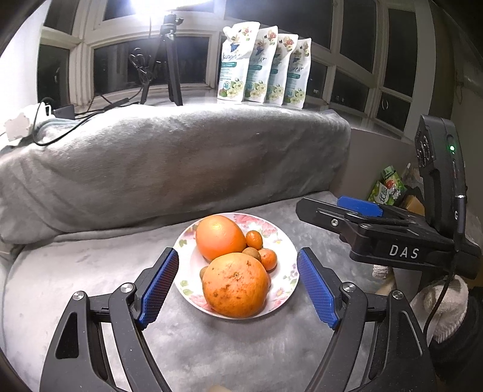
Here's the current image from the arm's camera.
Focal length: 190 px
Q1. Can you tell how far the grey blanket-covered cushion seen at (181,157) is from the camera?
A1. About 0.255 m

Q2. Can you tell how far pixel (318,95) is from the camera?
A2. About 1.166 m

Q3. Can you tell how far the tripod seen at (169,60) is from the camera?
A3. About 0.257 m

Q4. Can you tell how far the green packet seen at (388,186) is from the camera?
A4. About 0.564 m

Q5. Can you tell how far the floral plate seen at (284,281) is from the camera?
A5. About 0.232 m

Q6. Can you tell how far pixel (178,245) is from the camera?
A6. About 0.255 m

